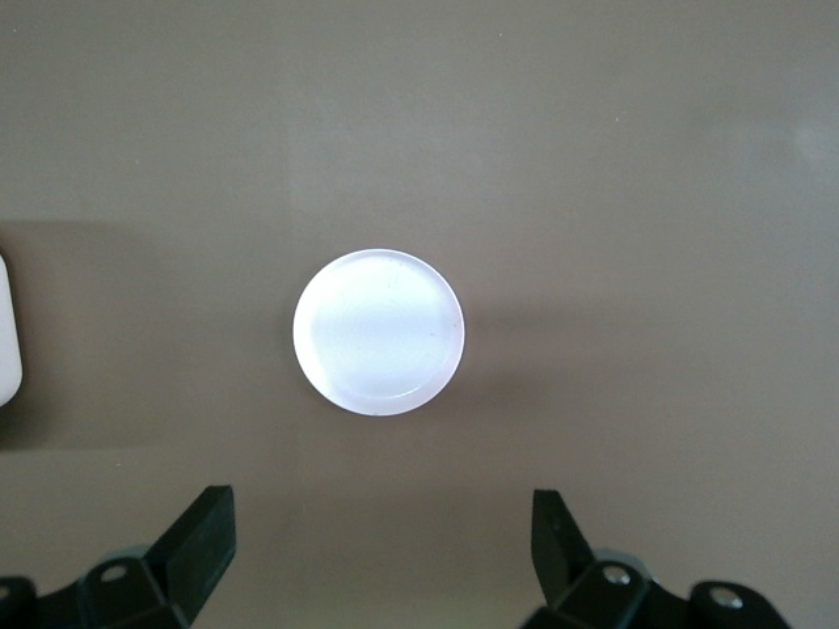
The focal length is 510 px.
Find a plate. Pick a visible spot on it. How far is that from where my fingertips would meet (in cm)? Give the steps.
Where the fingertips would meet: pixel (389, 501), depth ≈ 16.4 cm
Plate: pixel (380, 333), depth ≈ 56.6 cm
Forward = object depth - fingertip depth = 56.6 - 16.4 = 40.2 cm
Right of the fingertips ≈ -3.6 cm
Down from the fingertips ≈ -4.1 cm
Total distance = sqrt(forward^2 + right^2 + down^2) = sqrt(40.2^2 + (-3.6)^2 + (-4.1)^2) = 40.6 cm
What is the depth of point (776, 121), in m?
0.540
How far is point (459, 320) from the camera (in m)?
0.553
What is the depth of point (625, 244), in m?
0.559
